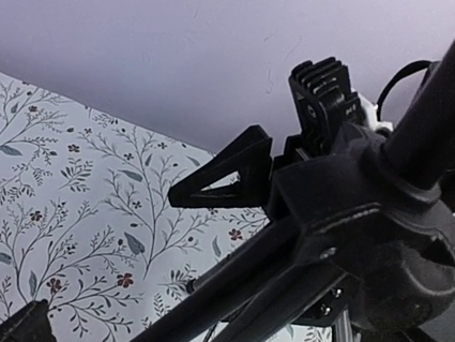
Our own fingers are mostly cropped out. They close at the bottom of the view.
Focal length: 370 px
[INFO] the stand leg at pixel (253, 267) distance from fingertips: 2 cm
